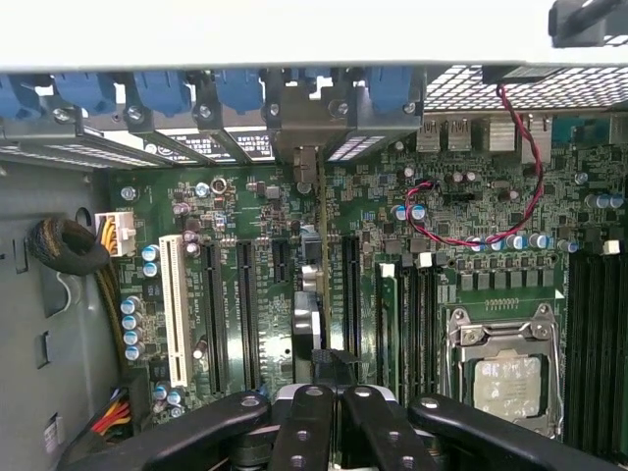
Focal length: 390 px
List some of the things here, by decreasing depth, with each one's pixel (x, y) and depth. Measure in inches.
black RAM slot: [597, 318], 9.6 in
green motherboard: [490, 329], 9.4 in
blue silver capacitor: [595, 201], 9.2 in
blue silver capacitor: [617, 200], 9.2 in
black RAM slot: [248, 308], 9.0 in
blue silver capacitor: [418, 212], 9.0 in
black RAM slot: [349, 244], 8.9 in
black RAM slot: [214, 308], 8.9 in
black RAM slot: [280, 247], 8.9 in
blue silver capacitor: [133, 352], 8.7 in
blue silver capacitor: [131, 304], 8.6 in
blue silver capacitor: [151, 269], 8.6 in
blue silver capacitor: [149, 253], 8.5 in
white PCI slot: [172, 256], 8.4 in
black cable bundle: [63, 245], 6.3 in
blue plastic clip: [389, 87], 4.1 in
blue plastic clip: [240, 90], 4.0 in
blue plastic clip: [168, 93], 4.0 in
blue plastic clip: [93, 92], 3.9 in

